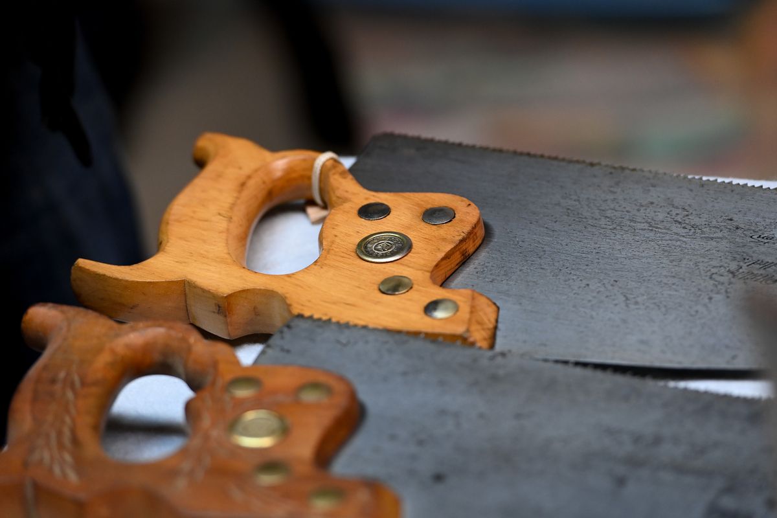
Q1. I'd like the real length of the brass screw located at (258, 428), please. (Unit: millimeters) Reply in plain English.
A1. Measured end to end, the brass screw located at (258, 428) is approximately 22 mm.

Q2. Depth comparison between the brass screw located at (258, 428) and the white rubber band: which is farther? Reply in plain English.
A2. Between the brass screw located at (258, 428) and the white rubber band, the object deeper in the scene is the white rubber band.

